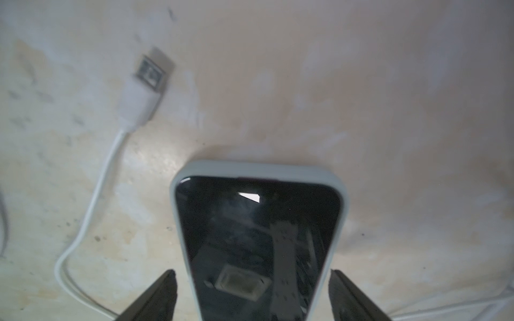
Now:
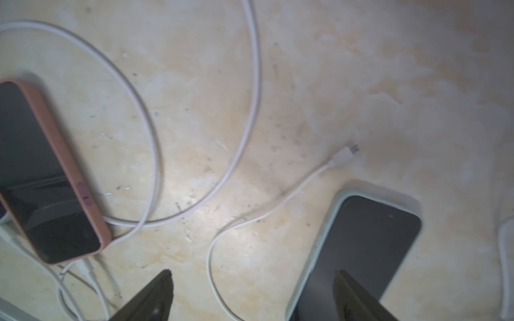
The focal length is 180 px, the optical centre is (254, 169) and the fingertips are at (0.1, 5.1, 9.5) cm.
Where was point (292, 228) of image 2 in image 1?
[150, 237]
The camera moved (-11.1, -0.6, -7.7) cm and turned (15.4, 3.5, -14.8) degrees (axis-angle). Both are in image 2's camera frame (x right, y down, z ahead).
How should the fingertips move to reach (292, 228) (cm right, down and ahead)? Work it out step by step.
In image 1: (150, 237)
Lens distortion: small
Corrected for the turn = (150, 237) rotated by (-15.4, -3.5, 14.8) degrees = (96, 266)
Shift in x = 96 - 292 = -196 px
Pixels from centre = 96 - 254 = -158 px
Depth = (focal length * move right - pixels from centre * move ahead) / shift = (180 * (-11.1) - (-158) * (-7.7)) / (-196) = (-1998 - 1216.6) / (-196) = -3214.6 / (-196) = 16.4 cm
Right of the camera ≈ 3.5 cm
Down from the camera ≈ 5.0 cm
Offset = (right, down, depth) - fingertips = (3.5, 5.0, 16.4) - (0.1, 5.1, 9.5) = (3.4, -0.1, 6.9) cm
If I closed now, would that point be between the fingertips? no
